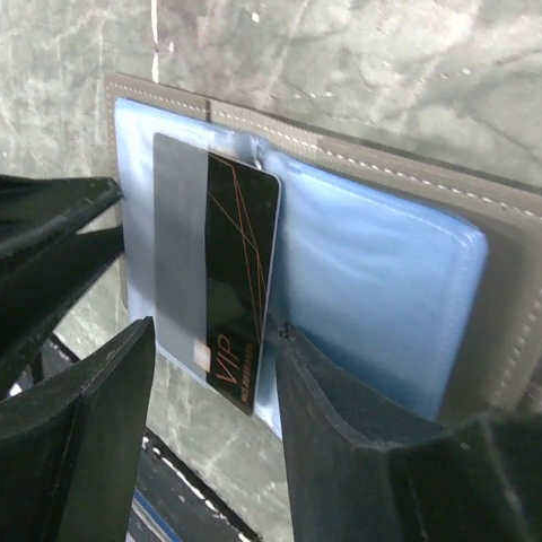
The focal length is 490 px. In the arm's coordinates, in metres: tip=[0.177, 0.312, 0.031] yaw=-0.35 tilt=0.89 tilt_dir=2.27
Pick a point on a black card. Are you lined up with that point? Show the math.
Black card: pixel (235, 202)
Going straight down, the gripper lands at: (237, 318)
Gap right in the image ~ -0.002 m
Gap up in the image ~ 0.038 m
Image right, in the arm's axes = (cos(yaw), sin(yaw)) = (cos(-0.35), sin(-0.35)) = (0.939, -0.343)
Image up, in the arm's axes = (-sin(yaw), cos(yaw)) = (0.343, 0.939)
Move = gap right * image right + gap up * image up = -0.002 * (0.939, -0.343) + 0.038 * (0.343, 0.939) = (0.011, 0.036) m
Target = tip + move = (0.177, 0.312) + (0.011, 0.036) = (0.188, 0.348) m
Distance to move = sqrt(0.011**2 + 0.036**2) = 0.038 m
Lined up (within 0.02 m)? 0.038 >= 0.02, so no
